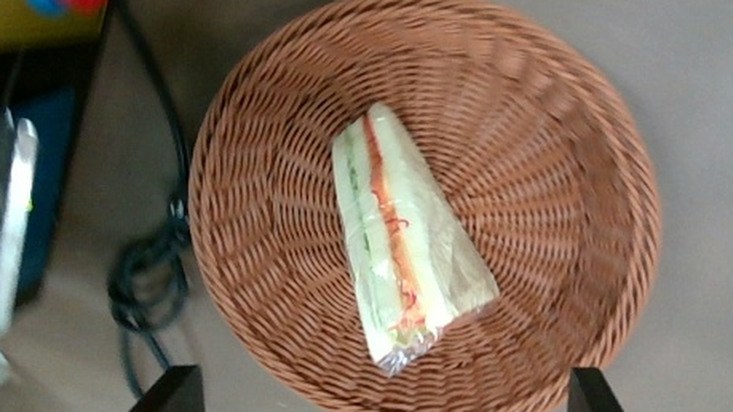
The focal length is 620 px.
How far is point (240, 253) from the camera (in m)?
0.424
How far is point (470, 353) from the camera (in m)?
0.446
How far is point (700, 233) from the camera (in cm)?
41.2
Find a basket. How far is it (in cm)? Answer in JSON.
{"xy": [567, 130], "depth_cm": 38.9}
